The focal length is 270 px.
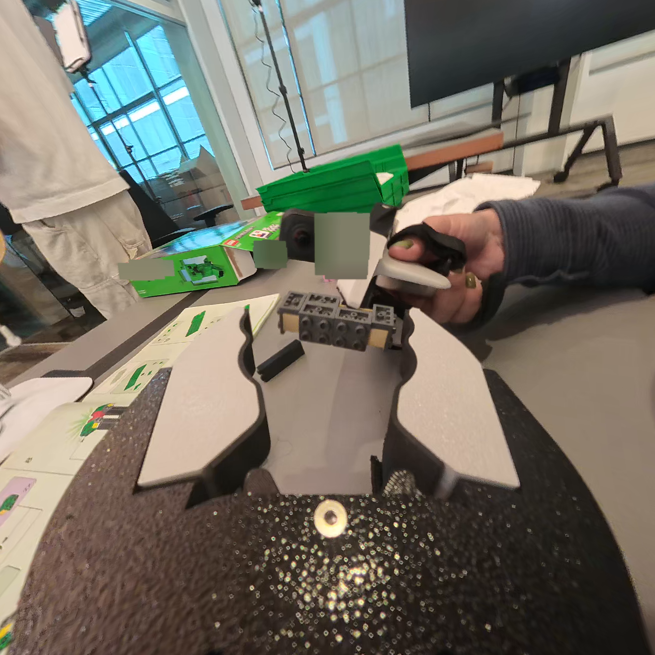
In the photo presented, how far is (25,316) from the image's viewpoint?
2883 millimetres

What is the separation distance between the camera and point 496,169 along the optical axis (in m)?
3.350

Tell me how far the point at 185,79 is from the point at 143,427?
4.860m

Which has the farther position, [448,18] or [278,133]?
[278,133]

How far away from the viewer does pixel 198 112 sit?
140.91 inches

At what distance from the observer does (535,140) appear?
2.113 meters

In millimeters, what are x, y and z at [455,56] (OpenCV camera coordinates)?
(927, -1966, 1993)

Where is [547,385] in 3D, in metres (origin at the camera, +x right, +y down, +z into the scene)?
(0.146, 0.038, 0.182)

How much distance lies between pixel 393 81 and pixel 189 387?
14.244 feet

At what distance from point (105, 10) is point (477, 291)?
512.0 cm

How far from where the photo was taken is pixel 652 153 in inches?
100.97

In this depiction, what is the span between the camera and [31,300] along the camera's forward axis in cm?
279.1

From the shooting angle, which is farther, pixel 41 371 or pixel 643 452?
pixel 41 371

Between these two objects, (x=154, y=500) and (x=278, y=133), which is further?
(x=278, y=133)

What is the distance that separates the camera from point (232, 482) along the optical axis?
68mm

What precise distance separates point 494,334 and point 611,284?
10.9 cm

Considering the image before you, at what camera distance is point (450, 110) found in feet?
10.429

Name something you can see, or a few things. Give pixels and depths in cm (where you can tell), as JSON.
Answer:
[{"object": "small black bar", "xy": [280, 360], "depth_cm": 26.1}, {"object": "instruction booklet", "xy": [212, 319]}, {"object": "green set box", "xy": [191, 269], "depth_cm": 50.7}, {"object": "person", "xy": [53, 177], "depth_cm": 70.2}]
